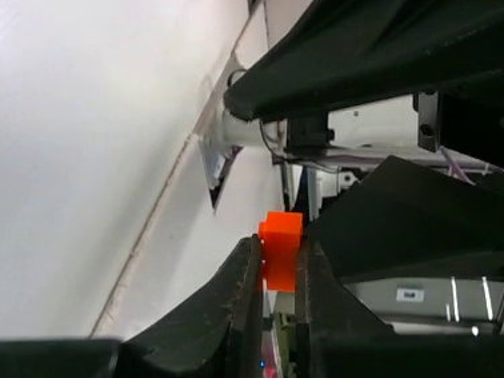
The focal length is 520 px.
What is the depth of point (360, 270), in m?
0.174
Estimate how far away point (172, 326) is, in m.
0.084
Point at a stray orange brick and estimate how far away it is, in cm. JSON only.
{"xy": [280, 231], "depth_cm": 13.9}
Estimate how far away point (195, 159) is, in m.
0.588
